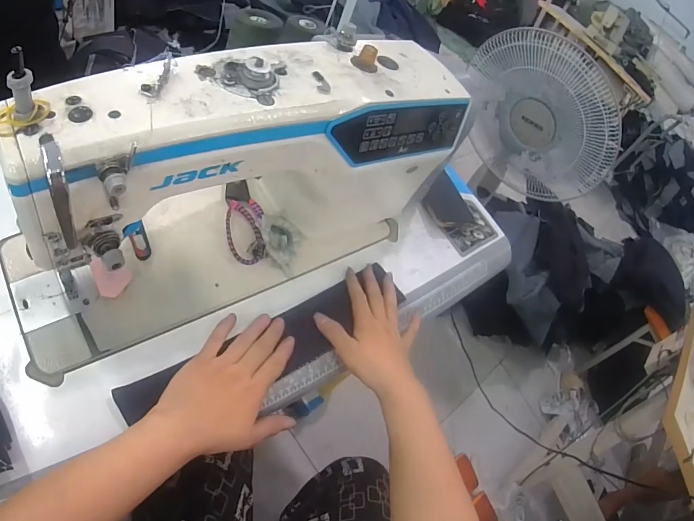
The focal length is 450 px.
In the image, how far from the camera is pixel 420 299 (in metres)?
0.565

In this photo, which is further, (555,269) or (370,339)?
(555,269)

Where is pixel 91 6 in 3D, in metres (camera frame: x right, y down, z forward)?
(-0.779, -0.887, 1.136)

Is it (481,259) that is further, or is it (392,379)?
(481,259)

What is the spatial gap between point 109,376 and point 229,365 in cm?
11.7

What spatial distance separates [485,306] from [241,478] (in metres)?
1.186

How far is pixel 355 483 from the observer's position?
0.604m

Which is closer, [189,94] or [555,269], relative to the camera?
[189,94]

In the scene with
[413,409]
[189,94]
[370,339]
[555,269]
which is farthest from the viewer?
[555,269]

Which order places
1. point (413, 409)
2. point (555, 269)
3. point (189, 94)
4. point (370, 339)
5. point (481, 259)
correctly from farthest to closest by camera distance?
1. point (555, 269)
2. point (481, 259)
3. point (370, 339)
4. point (413, 409)
5. point (189, 94)

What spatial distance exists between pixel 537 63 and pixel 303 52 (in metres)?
0.748

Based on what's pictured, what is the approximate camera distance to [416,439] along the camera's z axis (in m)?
0.402

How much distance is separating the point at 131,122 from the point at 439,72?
0.345m

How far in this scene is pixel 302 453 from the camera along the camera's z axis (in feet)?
3.408

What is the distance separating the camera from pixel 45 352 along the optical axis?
345mm

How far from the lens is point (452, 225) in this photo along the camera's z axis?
0.665 meters

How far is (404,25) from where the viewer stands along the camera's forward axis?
46.97 inches

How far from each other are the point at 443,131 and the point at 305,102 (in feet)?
0.659

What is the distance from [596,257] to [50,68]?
1.711 meters

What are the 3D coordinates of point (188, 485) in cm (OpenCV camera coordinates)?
(-17.4, 26.5, 44.9)

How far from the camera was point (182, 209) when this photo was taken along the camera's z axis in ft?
1.624

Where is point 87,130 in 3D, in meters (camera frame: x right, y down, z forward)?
(-0.160, -0.087, 0.241)

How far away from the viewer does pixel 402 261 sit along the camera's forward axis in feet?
1.939
